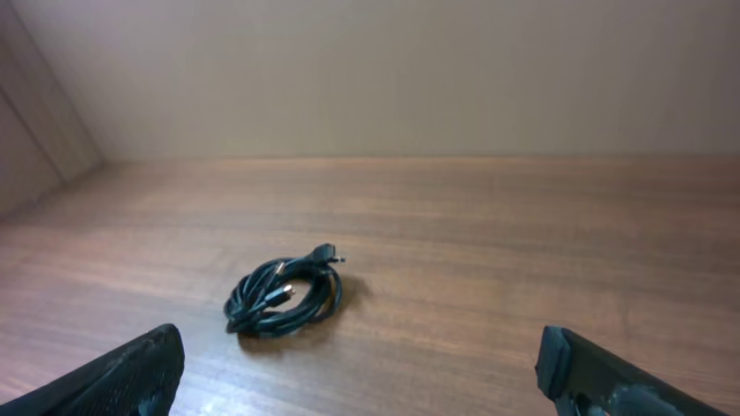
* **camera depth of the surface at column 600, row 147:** 22.2 in
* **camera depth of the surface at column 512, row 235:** 17.9 in
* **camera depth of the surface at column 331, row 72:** 25.4 in
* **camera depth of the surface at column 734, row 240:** 15.1 in
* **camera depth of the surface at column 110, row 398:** 2.7 in
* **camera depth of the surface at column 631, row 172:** 20.3 in
